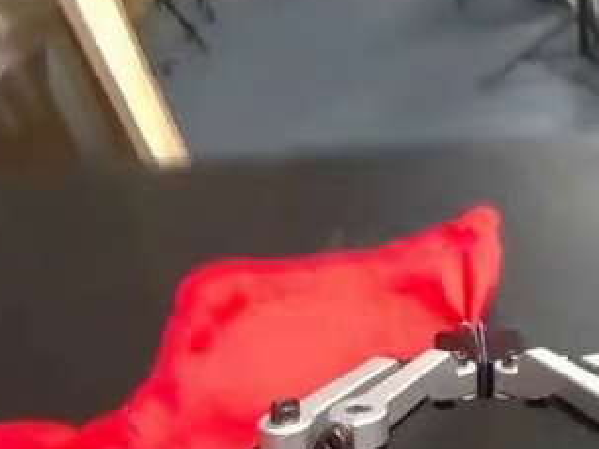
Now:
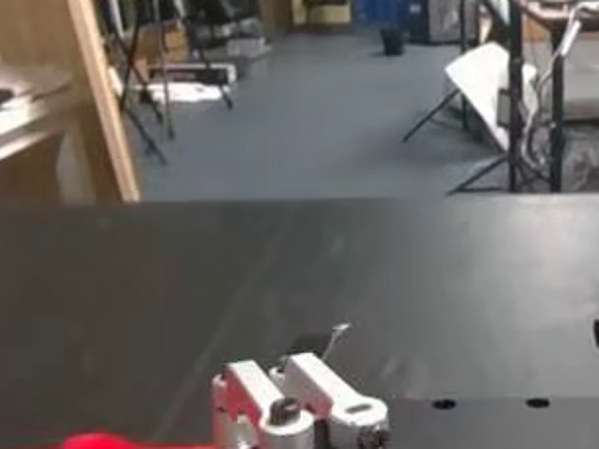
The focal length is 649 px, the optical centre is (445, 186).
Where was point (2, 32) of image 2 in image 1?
out of view
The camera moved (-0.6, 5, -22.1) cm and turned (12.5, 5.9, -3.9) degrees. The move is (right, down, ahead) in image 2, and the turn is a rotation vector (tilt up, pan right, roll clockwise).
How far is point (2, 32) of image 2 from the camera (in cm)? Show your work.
In image 1: out of view, so can't triangulate
Estimated depth: about 134.3 cm
